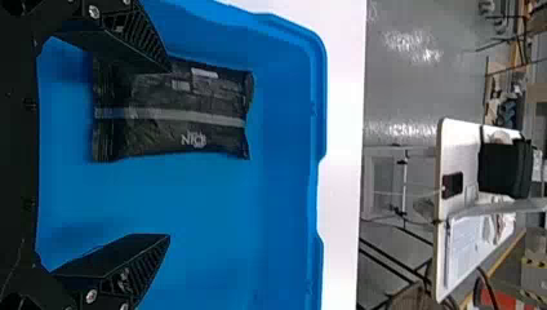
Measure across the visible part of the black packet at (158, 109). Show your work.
Real size ≈ 13.1 cm
Endpoints: (96, 109), (248, 109)
Size in the image = 248 - 96 = 152 px
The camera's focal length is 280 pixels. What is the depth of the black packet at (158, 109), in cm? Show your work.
Depth = focal length · real size / size in the image = 280 · 13.1 / 152 = 24.1 cm
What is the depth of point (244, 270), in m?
0.315
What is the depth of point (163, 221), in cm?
25.2
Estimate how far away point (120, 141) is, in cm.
20.9
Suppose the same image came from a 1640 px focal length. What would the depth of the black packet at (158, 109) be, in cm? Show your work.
Depth = focal length · real size / size in the image = 1640 · 13.1 / 152 = 141.3 cm
